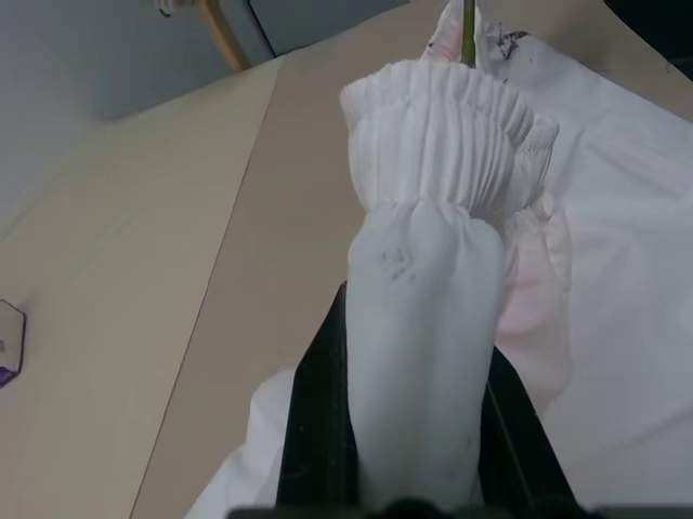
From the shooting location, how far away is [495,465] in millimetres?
62

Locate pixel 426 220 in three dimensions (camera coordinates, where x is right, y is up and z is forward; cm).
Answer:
(1.2, 0.6, 6.5)

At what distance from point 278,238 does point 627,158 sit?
0.235m

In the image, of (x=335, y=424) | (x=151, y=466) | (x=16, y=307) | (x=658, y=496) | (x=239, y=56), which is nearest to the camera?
(x=335, y=424)

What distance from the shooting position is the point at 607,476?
0.159 meters

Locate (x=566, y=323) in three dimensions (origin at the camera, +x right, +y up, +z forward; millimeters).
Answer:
(104, -30, 198)

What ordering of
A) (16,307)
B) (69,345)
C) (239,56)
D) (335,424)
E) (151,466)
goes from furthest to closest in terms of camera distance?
(239,56) → (16,307) → (69,345) → (151,466) → (335,424)

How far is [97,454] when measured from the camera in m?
0.261

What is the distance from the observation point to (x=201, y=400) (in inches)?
10.12

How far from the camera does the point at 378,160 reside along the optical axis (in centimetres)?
7.4

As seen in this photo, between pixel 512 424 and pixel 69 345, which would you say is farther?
pixel 69 345

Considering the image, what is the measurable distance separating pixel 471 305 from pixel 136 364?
0.300 metres

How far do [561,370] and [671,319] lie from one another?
0.156ft

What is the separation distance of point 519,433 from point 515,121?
0.055 m

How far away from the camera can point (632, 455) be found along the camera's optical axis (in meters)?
0.158

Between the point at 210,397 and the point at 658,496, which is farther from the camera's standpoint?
the point at 210,397

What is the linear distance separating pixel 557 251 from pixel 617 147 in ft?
0.241

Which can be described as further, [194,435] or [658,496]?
[194,435]

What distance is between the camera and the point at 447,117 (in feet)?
0.241

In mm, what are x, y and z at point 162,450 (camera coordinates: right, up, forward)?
(-105, -111, 244)

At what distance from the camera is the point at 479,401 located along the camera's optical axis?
62mm

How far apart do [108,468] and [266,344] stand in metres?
0.117

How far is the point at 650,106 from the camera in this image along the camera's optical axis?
246 mm
